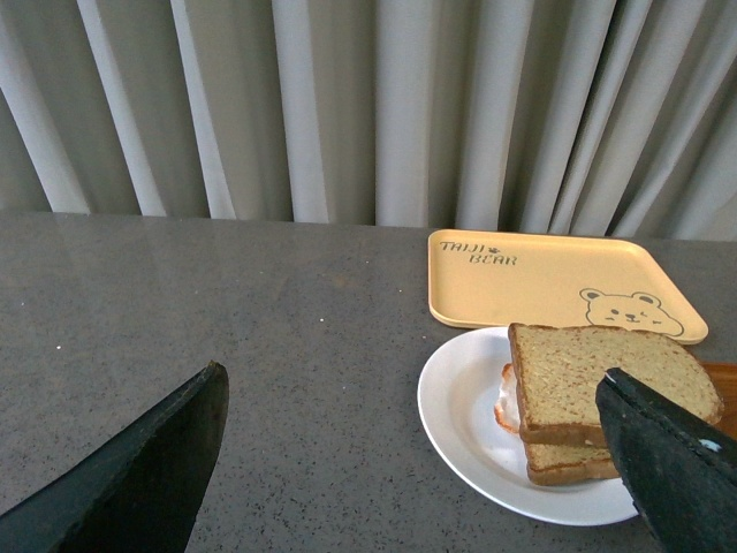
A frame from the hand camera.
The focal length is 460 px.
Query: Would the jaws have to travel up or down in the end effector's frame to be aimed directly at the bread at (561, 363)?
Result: Down.
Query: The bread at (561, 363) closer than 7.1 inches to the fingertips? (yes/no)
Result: no
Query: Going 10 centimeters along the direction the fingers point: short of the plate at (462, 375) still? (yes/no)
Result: yes
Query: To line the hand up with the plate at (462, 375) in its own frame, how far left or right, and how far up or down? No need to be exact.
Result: 3 inches to the right, 8 inches down.
